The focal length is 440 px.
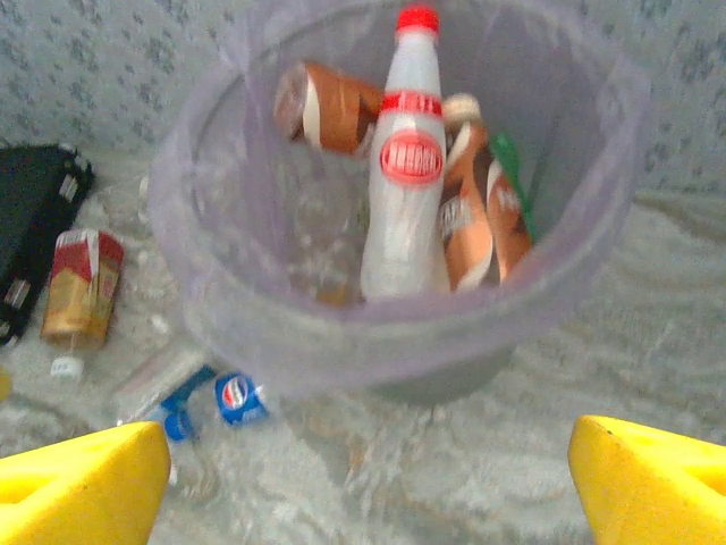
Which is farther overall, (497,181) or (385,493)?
(385,493)

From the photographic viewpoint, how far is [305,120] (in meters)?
0.31

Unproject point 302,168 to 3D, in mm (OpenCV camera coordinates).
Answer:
(-56, -94, 398)

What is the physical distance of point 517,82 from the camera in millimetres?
337

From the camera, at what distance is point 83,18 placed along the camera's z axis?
51.3 cm

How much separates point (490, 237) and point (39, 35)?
2.042 feet

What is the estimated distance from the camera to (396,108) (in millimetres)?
296

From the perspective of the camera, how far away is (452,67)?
1.248 ft

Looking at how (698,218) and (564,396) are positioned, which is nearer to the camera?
(564,396)

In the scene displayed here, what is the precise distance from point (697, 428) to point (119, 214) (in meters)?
0.75

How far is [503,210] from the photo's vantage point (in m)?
0.29

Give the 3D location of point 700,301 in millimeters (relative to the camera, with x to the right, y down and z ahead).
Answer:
(350, 30, 456)

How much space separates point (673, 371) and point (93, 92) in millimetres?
796

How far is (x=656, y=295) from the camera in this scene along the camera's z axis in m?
0.47

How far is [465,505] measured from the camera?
0.40 meters

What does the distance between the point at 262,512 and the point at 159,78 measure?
53.4 centimetres

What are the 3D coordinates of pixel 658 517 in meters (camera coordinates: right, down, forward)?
(0.045, 0.038, 0.068)

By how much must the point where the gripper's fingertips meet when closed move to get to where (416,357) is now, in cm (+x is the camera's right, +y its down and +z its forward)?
(2.3, 0.3, 11.1)

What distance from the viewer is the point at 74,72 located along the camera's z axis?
0.59 m

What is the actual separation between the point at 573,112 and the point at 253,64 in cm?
22.4

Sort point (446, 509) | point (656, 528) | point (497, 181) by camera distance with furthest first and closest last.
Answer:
point (446, 509)
point (497, 181)
point (656, 528)

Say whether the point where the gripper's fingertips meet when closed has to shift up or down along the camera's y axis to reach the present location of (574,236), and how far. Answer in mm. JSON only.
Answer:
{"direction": "up", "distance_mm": 53}

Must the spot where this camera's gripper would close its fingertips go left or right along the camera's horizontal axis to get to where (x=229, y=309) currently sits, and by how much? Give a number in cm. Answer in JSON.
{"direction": "left", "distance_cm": 6.6}

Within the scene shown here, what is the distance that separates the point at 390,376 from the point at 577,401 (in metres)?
0.30

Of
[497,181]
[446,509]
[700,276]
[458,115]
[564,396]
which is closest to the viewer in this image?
[497,181]

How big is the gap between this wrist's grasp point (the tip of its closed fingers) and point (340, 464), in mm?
379

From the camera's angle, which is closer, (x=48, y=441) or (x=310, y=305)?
(x=310, y=305)
